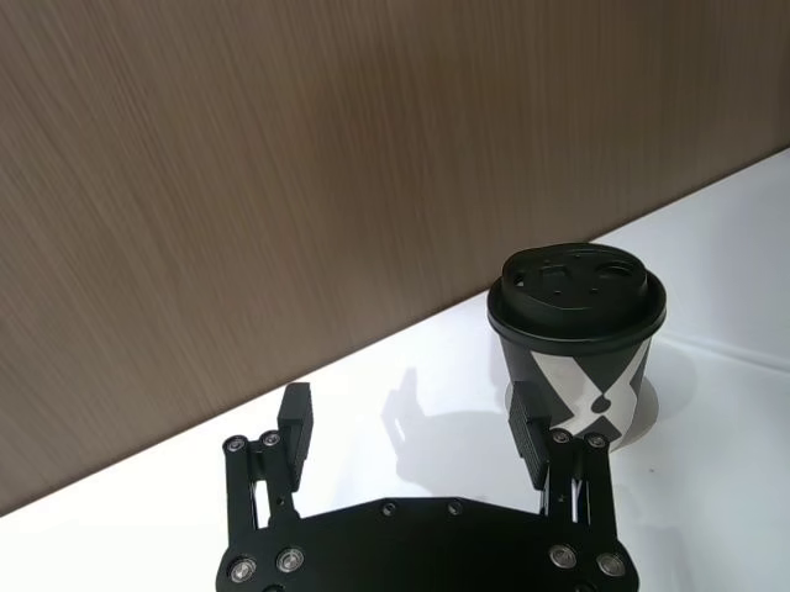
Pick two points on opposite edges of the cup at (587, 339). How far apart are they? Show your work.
True span: about 8.3 cm
Edges: (487, 308), (645, 358)
Span in pixels = sqrt((645 - 487)^2 + (358 - 308)^2) = 166 px
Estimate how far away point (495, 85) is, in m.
0.389
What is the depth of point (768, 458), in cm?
24.5
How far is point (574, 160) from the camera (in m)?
0.457
